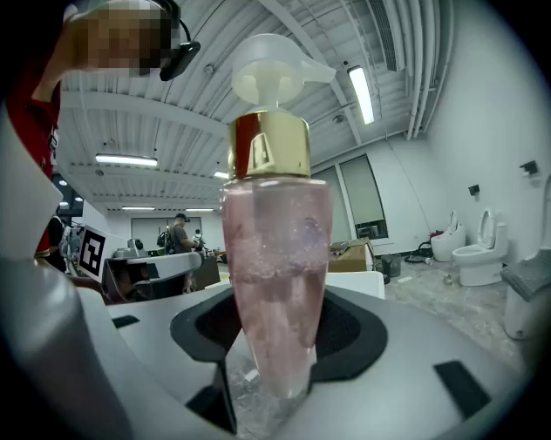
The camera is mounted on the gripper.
(1) distance the pink pump bottle seen at (x=275, y=258) and point (x=378, y=201)
[A] 3.77m
[B] 2.69m
Solution: A
(2) Say whether point (x=364, y=118) is located less than 4m from the camera that shot this.
[A] Yes
[B] No
Solution: A
(3) Is point (x=376, y=171) more in the foreground than the pink pump bottle seen at (x=275, y=258)?
[A] Yes
[B] No
Solution: B
(4) What's the range from the camera to point (x=326, y=134)?
[A] 2.59m
[B] 9.60m
[C] 4.01m
[D] 6.21m
Solution: A
(5) How far off is point (x=357, y=264) from whoever took this picture?
[A] 1.73m
[B] 1.14m
Solution: A
(6) I'd like the distance from the camera to point (x=323, y=172).
[A] 3.77m
[B] 7.66m
Solution: A
(7) What distance separates point (x=213, y=163) from the camera?
[A] 3.06m
[B] 5.00m
Solution: A
